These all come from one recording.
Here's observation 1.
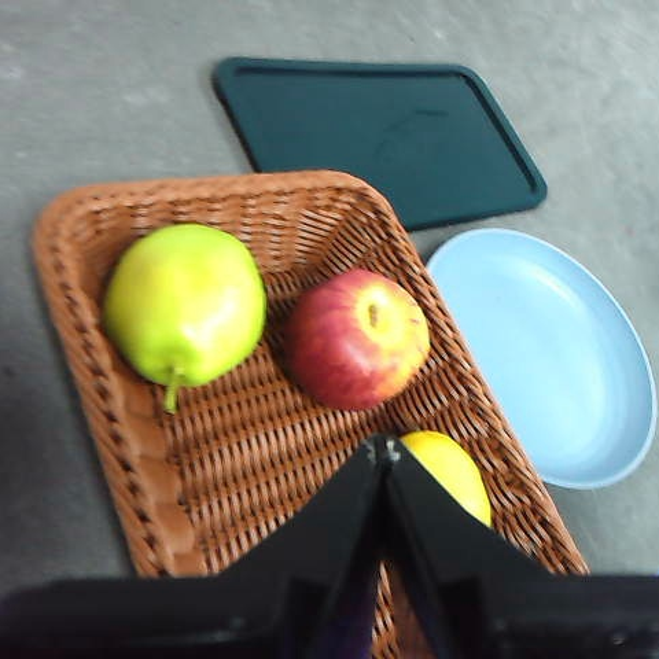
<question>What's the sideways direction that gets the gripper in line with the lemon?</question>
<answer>right</answer>
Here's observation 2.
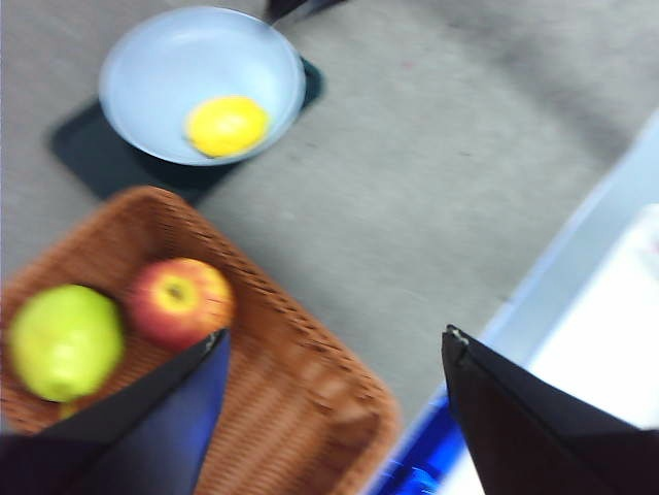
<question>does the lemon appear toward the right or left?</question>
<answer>left</answer>
